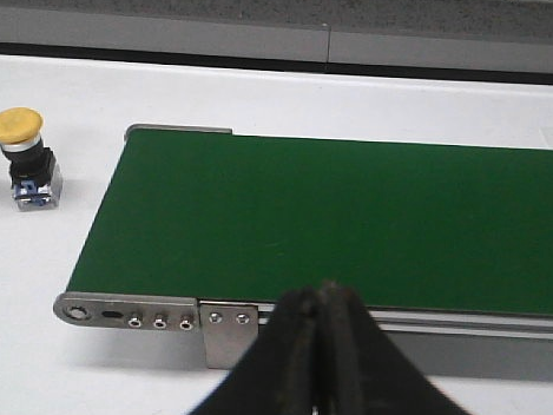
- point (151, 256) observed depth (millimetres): 354
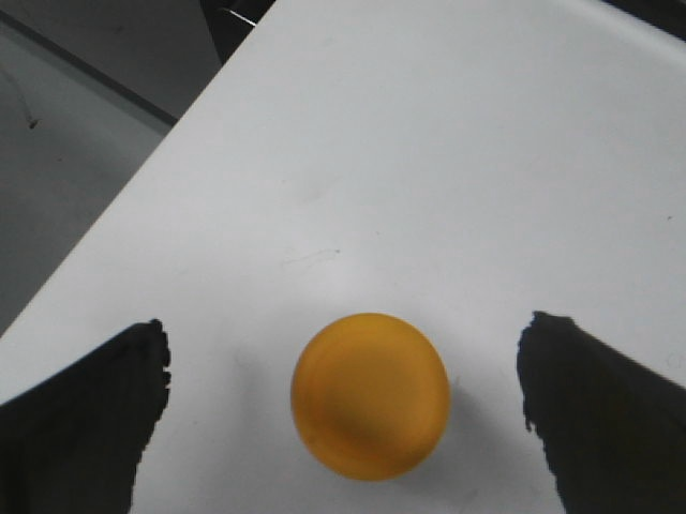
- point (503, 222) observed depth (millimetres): 220
